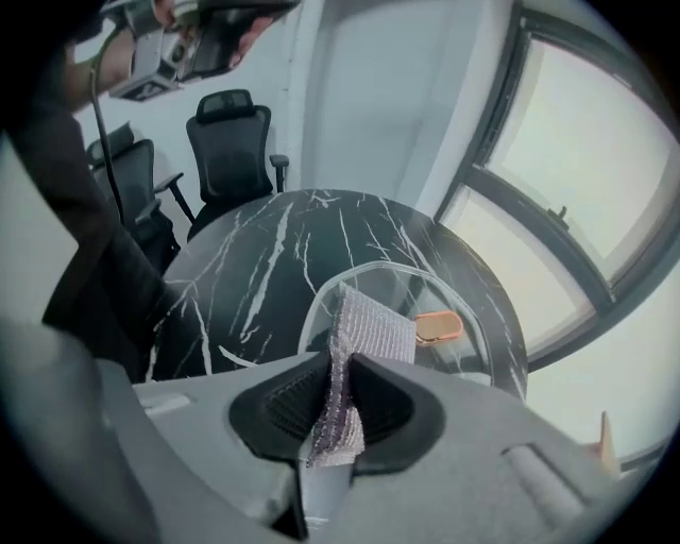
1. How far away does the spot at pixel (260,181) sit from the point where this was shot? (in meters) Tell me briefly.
The spot at pixel (260,181) sits 0.916 meters from the camera.
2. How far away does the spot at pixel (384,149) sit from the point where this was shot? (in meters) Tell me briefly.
The spot at pixel (384,149) sits 0.531 meters from the camera.
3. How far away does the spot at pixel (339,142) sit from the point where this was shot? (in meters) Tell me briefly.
The spot at pixel (339,142) sits 0.691 meters from the camera.
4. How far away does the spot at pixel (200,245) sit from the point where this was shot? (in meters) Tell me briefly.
The spot at pixel (200,245) sits 0.275 meters from the camera.
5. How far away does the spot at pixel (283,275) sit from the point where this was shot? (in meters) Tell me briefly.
The spot at pixel (283,275) sits 0.259 meters from the camera.
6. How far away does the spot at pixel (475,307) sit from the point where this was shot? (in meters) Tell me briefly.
The spot at pixel (475,307) sits 0.269 meters from the camera.
